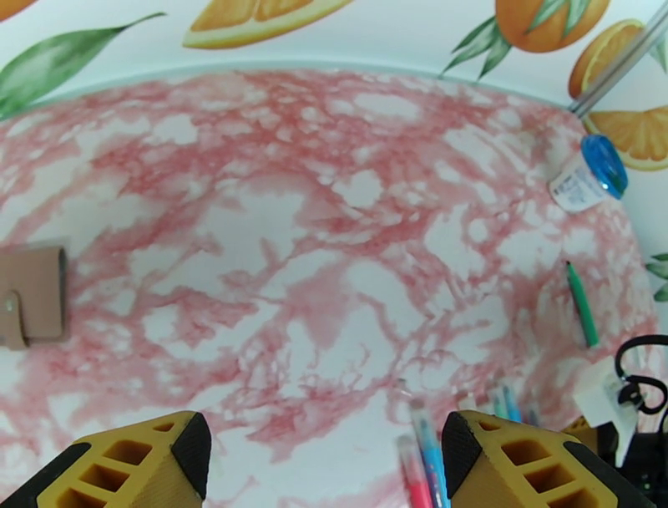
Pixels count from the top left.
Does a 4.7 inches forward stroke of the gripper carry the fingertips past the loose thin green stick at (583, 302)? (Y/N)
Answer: N
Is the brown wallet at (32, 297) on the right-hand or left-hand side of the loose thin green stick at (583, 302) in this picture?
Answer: left
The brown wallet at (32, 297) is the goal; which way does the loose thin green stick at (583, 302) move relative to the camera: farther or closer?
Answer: closer
